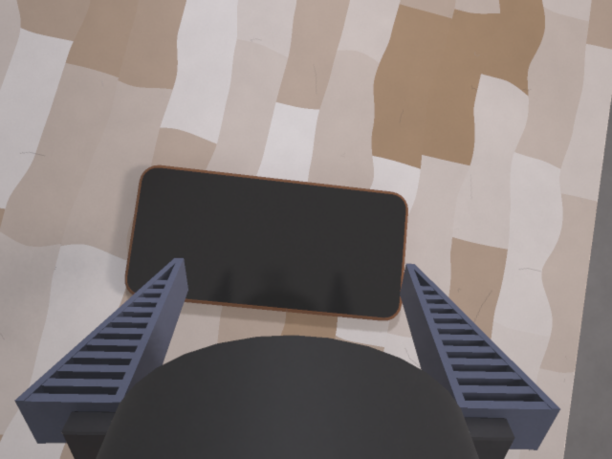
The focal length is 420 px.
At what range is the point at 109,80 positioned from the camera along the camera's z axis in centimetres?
25.2

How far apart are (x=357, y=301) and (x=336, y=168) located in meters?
0.081

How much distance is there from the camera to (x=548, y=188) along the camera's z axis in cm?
26.5

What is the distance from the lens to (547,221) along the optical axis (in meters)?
0.263

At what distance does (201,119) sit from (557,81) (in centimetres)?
23.2

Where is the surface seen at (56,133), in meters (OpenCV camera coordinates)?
(-0.147, -0.057, 0.246)

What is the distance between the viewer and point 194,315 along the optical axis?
0.240m

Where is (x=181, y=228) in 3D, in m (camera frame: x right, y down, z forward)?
(-0.071, -0.001, 0.237)

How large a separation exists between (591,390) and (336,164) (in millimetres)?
1044

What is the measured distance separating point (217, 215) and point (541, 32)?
9.60 inches

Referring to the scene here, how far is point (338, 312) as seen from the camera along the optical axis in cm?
23.8

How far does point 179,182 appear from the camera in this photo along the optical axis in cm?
24.0

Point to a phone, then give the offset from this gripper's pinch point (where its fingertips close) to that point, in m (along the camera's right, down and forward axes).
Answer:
(271, 242), offset (-0.016, -0.010, 0.083)

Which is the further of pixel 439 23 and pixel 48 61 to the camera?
pixel 439 23

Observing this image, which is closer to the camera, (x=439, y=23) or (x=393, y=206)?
(x=393, y=206)

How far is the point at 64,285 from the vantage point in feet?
0.777

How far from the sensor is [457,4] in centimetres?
27.6
